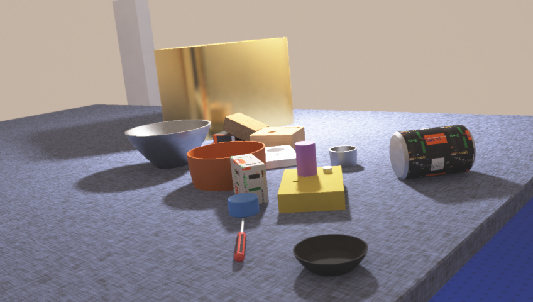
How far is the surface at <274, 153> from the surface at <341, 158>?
approx. 15.3 cm

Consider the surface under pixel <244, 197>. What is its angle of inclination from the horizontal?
approx. 0°

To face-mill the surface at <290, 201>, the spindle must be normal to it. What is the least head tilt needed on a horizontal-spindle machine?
approx. 0°

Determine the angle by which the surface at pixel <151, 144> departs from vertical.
approx. 29°

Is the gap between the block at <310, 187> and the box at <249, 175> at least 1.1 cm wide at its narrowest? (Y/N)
Y

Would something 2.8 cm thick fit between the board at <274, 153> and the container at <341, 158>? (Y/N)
Y

